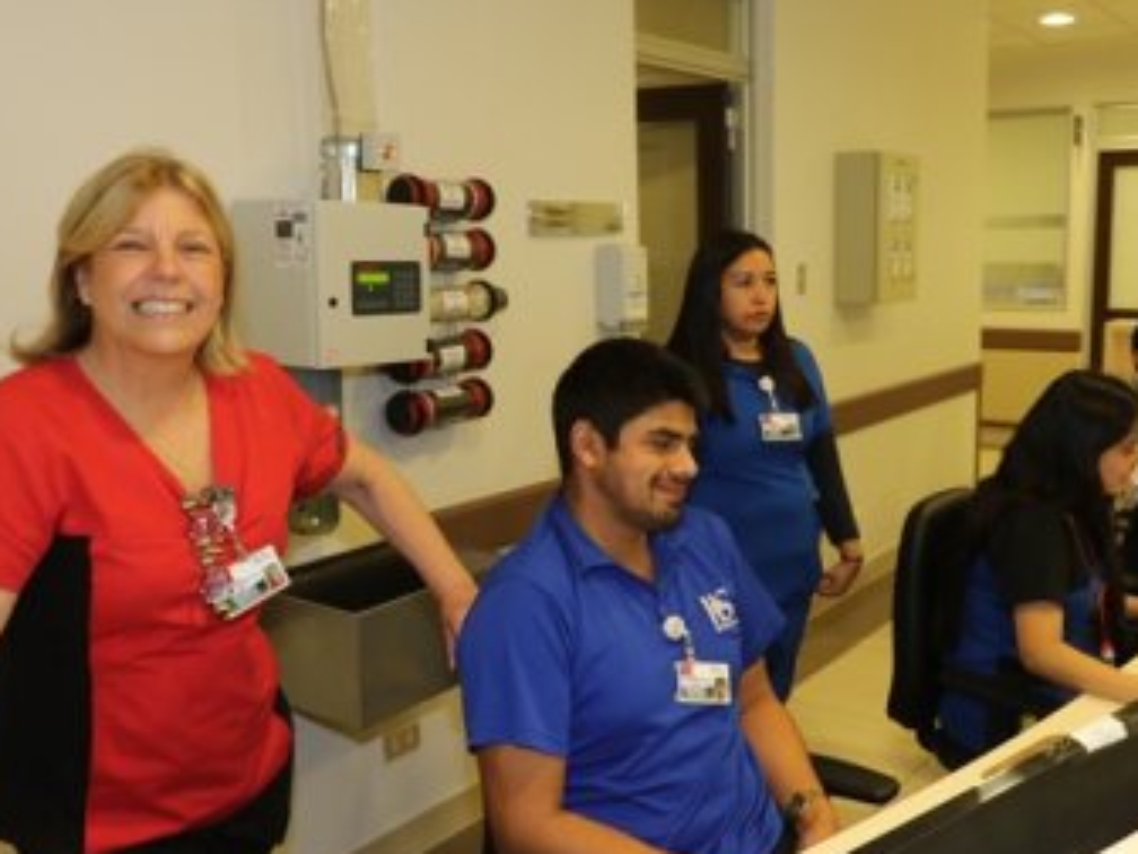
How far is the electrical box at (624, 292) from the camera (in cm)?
350.6
